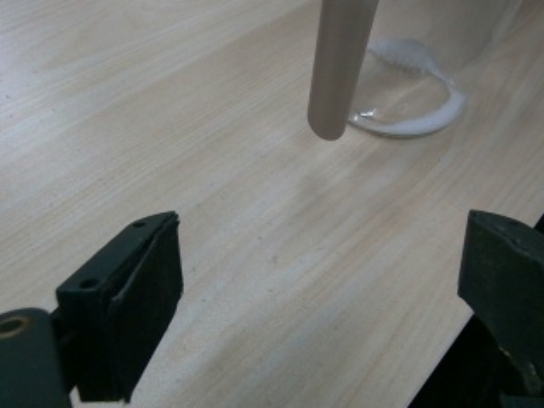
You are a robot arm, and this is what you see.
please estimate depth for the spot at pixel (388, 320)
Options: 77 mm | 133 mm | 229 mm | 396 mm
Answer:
133 mm
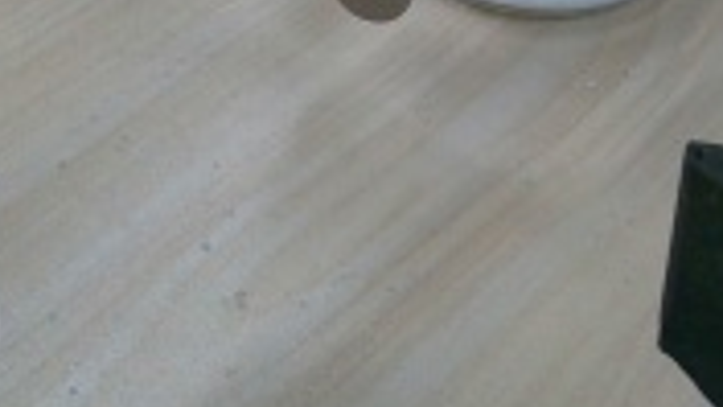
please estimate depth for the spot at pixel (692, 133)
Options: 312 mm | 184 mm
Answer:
184 mm
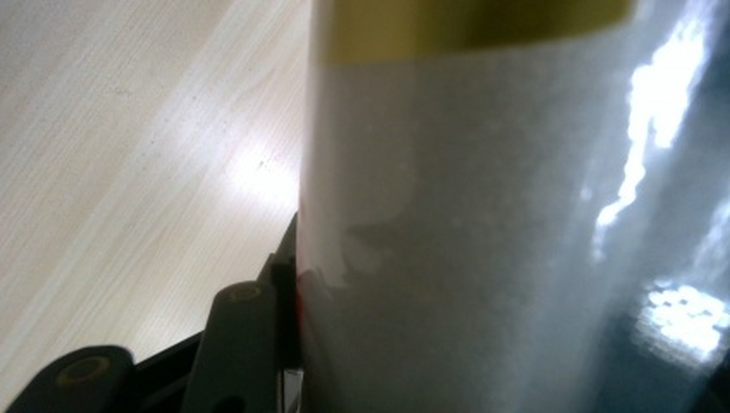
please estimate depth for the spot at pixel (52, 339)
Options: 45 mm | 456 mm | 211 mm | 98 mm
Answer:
211 mm
